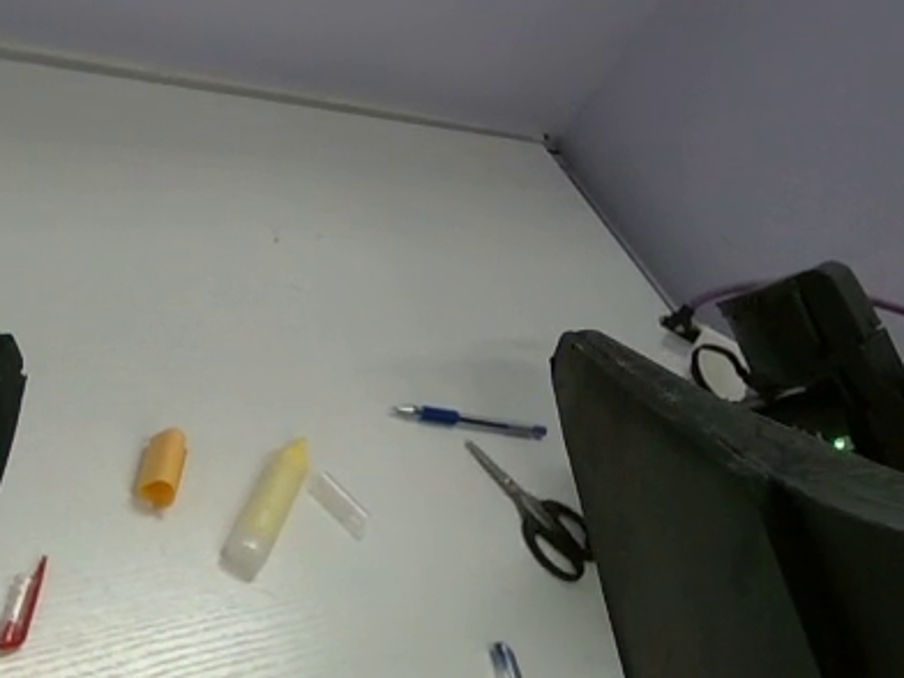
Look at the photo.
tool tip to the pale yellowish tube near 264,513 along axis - 127 mm
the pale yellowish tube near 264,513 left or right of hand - Left
